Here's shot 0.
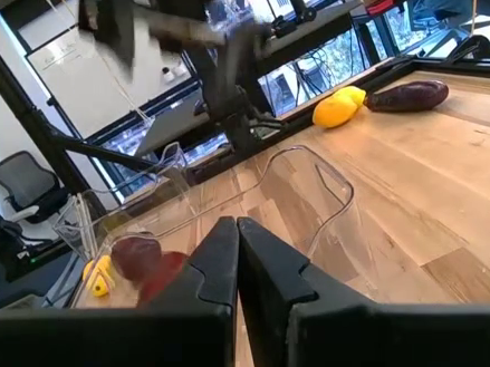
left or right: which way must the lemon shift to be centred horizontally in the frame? left
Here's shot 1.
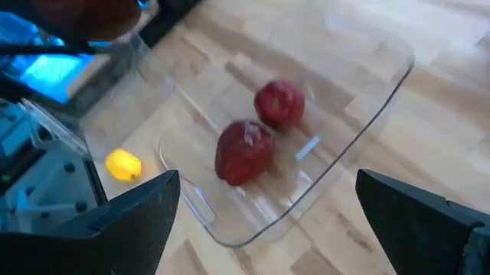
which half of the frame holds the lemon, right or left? left
